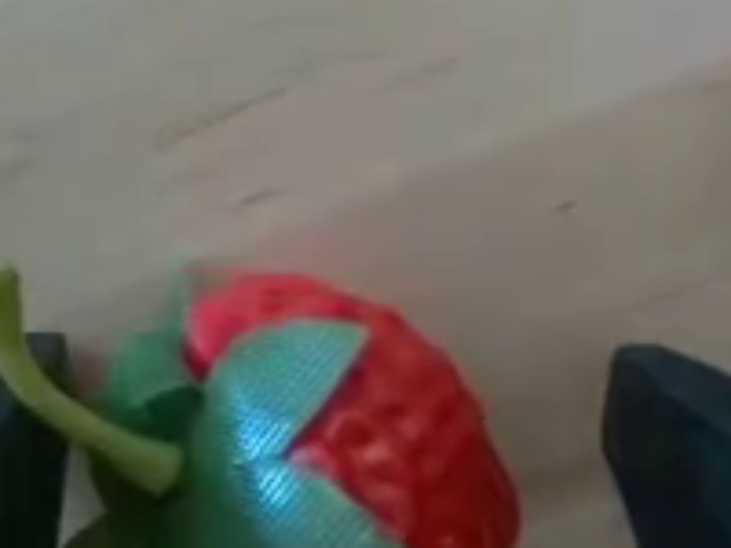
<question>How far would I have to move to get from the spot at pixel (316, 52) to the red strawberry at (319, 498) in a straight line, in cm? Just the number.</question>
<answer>3.8</answer>
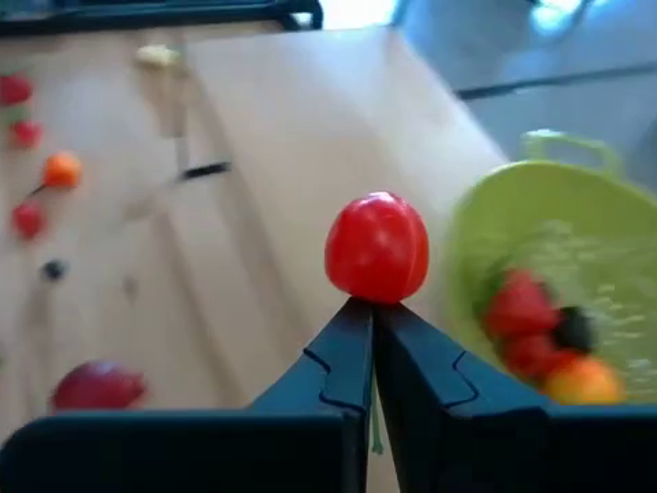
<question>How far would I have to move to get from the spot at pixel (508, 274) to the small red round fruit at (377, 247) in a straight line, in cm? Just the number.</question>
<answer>14.1</answer>
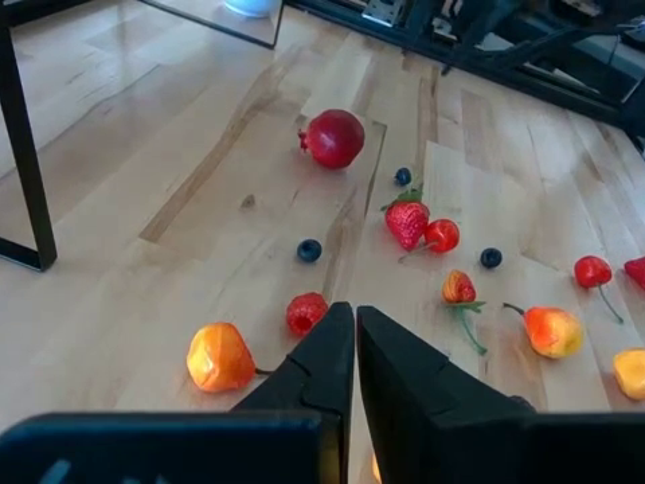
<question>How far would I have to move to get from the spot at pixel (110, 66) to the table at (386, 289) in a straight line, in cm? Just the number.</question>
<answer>32.2</answer>
